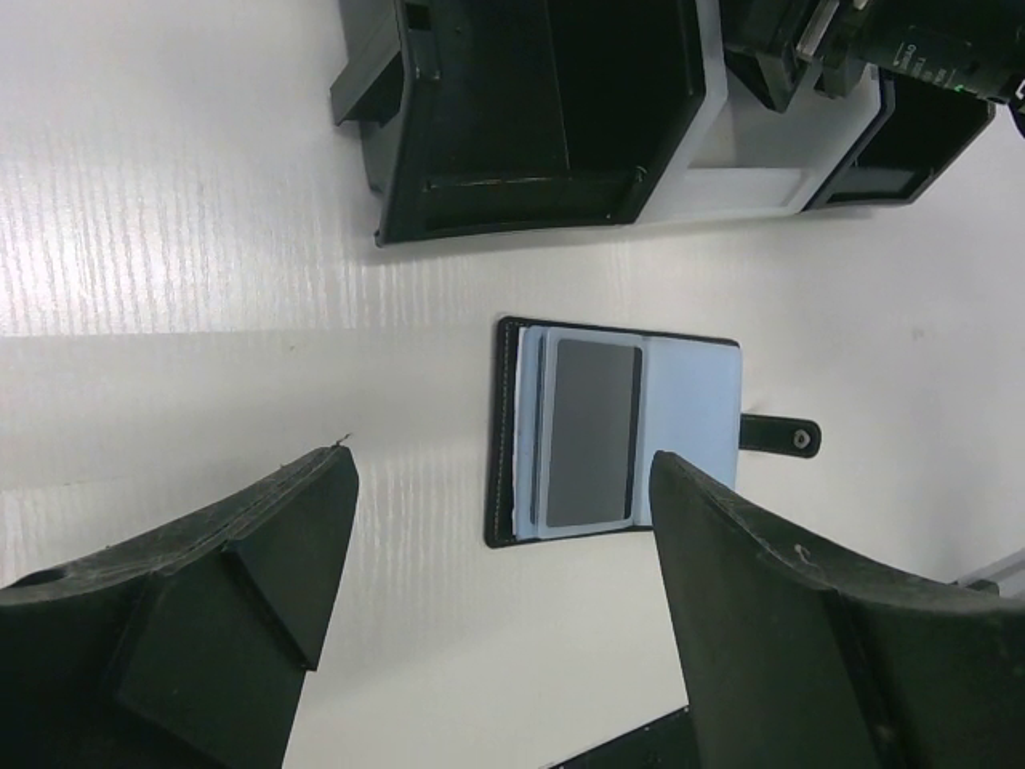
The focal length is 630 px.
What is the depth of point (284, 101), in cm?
23.1
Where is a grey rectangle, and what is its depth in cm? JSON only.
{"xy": [596, 396], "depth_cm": 29.7}
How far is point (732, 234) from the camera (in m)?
0.358
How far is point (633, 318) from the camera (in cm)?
32.2
